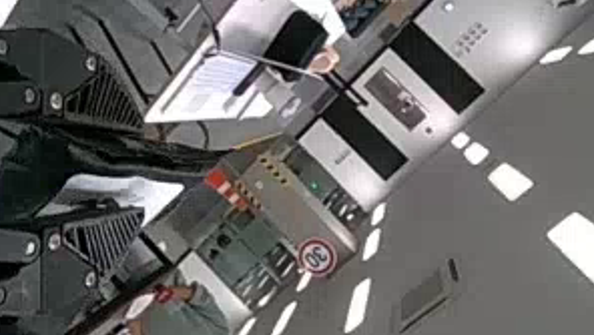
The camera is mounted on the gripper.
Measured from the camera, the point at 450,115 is 927 cm away.
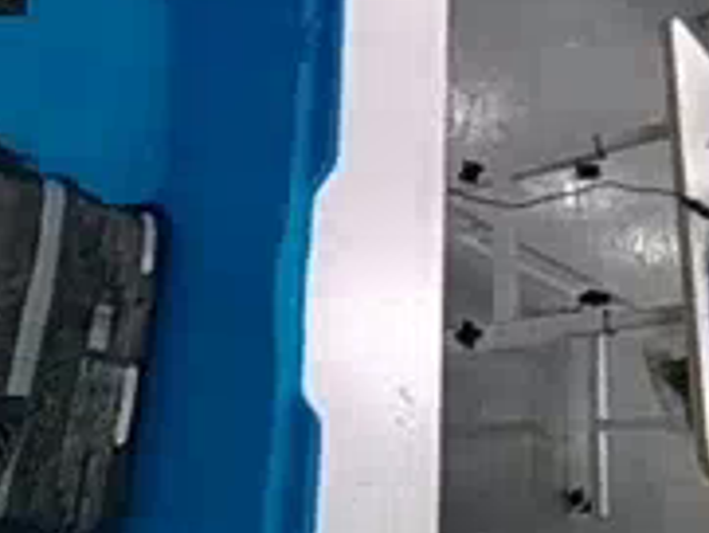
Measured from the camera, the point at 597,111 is 274 cm away.
